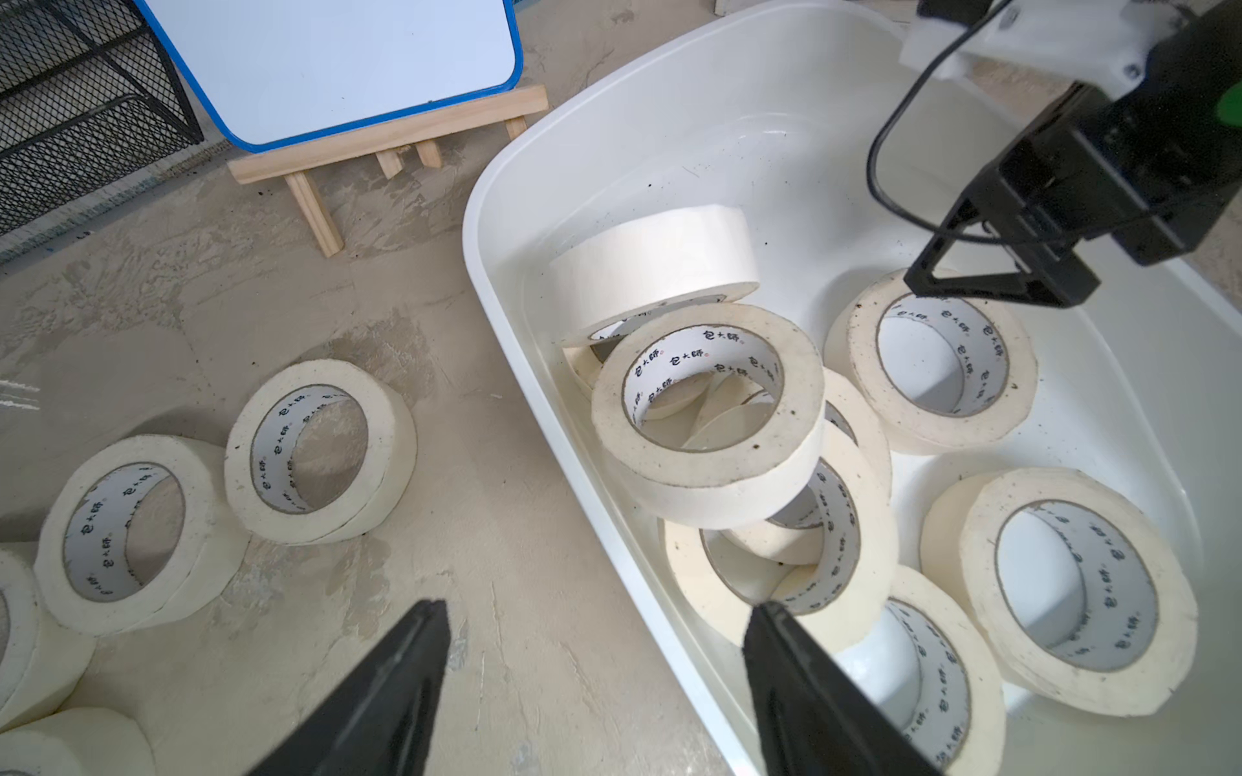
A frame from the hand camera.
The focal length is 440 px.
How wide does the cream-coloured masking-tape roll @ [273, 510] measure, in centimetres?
11.8 cm
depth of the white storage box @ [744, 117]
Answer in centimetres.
33.3 cm
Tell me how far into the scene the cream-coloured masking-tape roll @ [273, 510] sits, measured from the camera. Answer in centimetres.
27.4 cm
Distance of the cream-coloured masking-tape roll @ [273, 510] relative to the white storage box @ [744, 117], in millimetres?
416 mm
